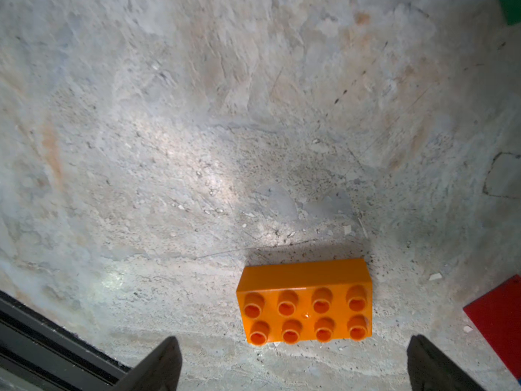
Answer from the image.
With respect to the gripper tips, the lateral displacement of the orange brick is 0.5 cm right.
